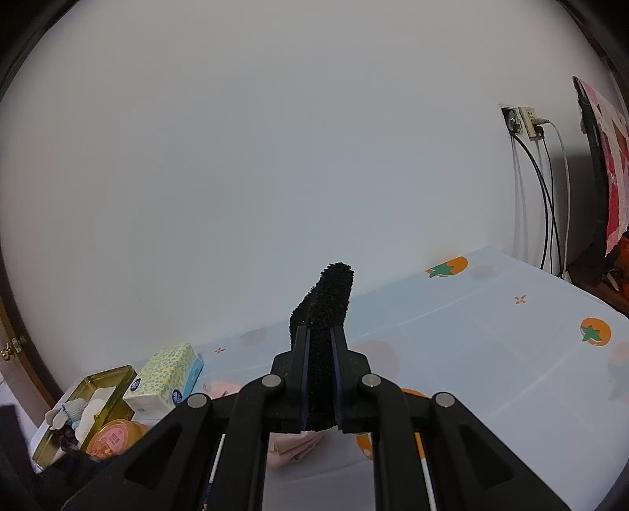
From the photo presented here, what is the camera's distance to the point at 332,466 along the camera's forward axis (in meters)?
0.149

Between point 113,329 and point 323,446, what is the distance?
60.8 centimetres

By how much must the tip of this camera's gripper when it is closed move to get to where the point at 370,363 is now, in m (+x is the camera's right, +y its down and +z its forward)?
(0.060, 0.069, 0.130)

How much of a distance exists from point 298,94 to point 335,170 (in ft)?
0.510

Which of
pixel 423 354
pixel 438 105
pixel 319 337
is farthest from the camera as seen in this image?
pixel 438 105

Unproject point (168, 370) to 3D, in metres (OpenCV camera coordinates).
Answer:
(-0.203, 0.136, 0.266)

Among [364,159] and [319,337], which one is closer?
[319,337]

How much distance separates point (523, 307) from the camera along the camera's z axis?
22.5 cm

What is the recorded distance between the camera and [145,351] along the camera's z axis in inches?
18.76

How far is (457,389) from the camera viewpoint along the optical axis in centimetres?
17.7

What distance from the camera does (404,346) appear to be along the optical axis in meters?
0.264

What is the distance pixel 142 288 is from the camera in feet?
1.400

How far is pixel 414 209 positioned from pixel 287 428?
0.435m

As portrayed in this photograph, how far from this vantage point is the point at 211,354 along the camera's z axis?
380 mm

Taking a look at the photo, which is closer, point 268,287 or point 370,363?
point 370,363

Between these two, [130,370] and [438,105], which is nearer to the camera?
[130,370]

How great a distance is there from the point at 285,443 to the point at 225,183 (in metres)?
0.388

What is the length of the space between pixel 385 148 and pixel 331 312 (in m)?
0.369

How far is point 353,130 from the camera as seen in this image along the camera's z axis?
0.366m

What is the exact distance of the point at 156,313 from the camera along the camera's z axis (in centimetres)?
44.7

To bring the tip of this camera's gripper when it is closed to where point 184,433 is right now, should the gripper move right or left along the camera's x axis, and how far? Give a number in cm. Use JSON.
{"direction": "left", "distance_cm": 3.7}

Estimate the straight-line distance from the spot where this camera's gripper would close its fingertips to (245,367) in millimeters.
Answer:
243

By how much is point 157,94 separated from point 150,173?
0.165m

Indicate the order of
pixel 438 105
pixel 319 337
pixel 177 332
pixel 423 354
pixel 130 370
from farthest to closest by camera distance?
pixel 177 332
pixel 438 105
pixel 130 370
pixel 423 354
pixel 319 337

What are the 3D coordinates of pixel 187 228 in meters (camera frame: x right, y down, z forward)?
(-0.238, -0.078, 0.398)

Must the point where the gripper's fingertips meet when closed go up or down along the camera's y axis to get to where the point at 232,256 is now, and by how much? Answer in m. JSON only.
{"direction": "up", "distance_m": 0.064}

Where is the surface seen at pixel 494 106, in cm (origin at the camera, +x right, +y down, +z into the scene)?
(41.4, -38.4, 34.8)
